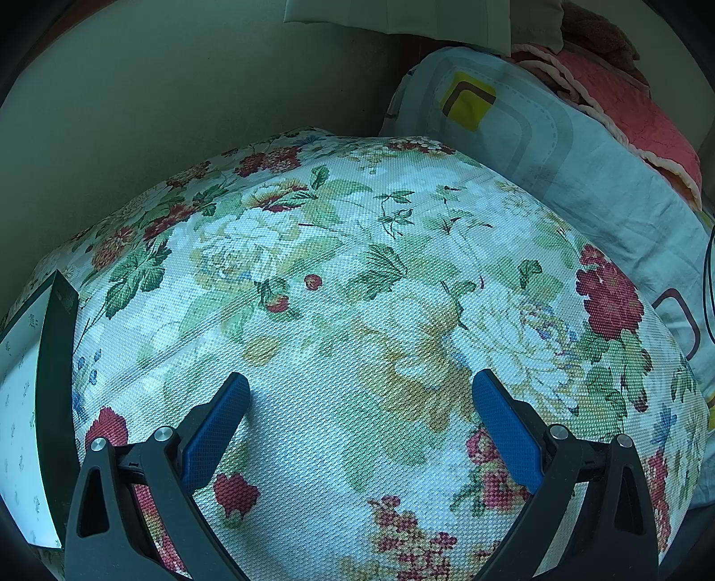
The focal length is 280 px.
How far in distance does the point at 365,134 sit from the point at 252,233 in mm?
438

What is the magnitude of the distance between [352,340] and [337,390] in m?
0.025

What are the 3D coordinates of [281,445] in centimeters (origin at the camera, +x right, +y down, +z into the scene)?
(-3.2, 5.9, 9.7)

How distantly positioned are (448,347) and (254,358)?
9.0 centimetres

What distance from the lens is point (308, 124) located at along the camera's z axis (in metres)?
0.413

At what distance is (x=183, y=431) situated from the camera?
0.208ft

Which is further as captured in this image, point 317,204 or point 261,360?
point 317,204

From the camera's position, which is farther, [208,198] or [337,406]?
[208,198]

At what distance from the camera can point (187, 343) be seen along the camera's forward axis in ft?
0.403

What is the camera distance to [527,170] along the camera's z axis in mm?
269

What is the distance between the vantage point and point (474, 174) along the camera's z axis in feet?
0.707

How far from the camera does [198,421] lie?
0.069m

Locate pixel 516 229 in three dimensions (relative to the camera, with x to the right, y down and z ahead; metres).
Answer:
(0.113, -0.050, 0.171)

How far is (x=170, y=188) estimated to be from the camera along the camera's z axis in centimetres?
26.9

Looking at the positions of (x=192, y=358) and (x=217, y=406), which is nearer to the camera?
(x=217, y=406)

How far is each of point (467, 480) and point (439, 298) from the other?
9.0 cm

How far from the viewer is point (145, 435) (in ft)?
0.299
